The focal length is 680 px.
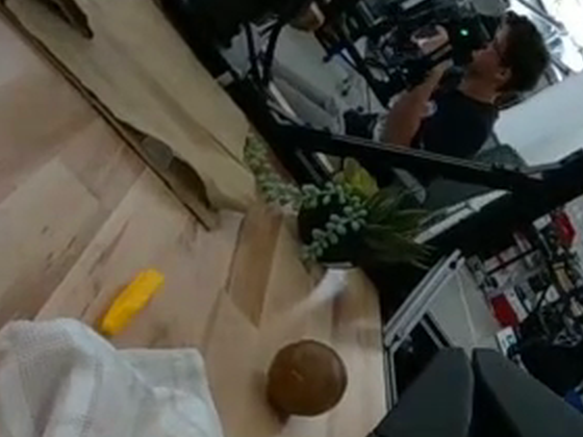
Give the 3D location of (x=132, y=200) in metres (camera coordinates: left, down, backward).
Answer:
(0.097, -0.010, -0.455)

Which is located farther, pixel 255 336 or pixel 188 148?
pixel 188 148

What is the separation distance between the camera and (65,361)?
0.895 feet

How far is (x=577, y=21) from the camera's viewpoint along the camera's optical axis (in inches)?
164.76

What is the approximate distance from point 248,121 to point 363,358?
0.915 ft

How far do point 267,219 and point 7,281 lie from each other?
0.333 m

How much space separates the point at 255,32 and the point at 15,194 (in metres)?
0.446

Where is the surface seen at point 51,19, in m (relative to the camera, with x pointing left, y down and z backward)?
(0.152, -0.128, -0.484)

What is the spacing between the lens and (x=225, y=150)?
0.614m

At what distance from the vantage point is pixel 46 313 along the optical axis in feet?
1.095

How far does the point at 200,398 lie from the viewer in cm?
36.9

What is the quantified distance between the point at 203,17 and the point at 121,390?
503 mm

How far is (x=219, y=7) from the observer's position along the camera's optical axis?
72.4 centimetres

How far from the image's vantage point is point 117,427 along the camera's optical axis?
28.3cm

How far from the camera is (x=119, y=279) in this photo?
39.6cm

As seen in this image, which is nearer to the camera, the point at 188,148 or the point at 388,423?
the point at 388,423

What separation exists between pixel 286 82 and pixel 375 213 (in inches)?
10.18

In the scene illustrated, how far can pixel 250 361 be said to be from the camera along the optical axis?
0.468 m

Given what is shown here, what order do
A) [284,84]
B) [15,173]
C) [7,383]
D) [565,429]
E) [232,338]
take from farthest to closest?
[284,84] > [232,338] > [15,173] > [7,383] > [565,429]

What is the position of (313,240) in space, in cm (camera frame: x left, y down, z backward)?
(-2.4, 2.2, -66.4)

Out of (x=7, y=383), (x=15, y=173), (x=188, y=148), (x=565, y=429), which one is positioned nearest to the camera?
(x=565, y=429)

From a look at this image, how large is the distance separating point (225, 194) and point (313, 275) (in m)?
0.158

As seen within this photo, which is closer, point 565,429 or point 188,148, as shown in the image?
point 565,429
